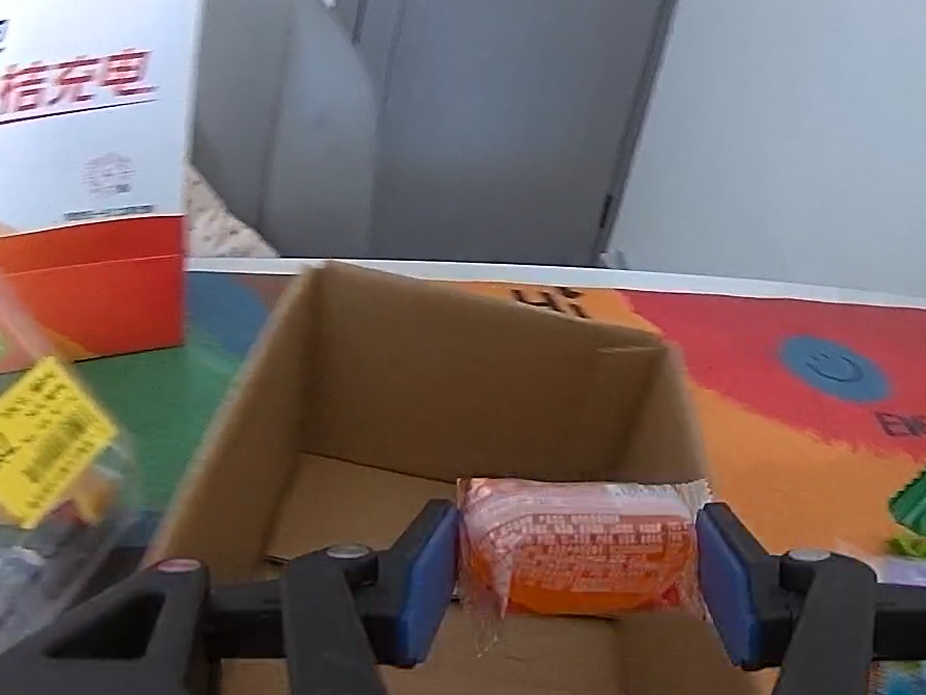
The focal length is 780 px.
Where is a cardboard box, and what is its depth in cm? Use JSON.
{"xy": [378, 392], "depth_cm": 32.2}
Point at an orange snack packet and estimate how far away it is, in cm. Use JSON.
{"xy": [539, 546], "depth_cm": 13.6}
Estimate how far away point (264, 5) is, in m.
0.805
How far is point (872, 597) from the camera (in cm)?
8.8
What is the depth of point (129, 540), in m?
0.270
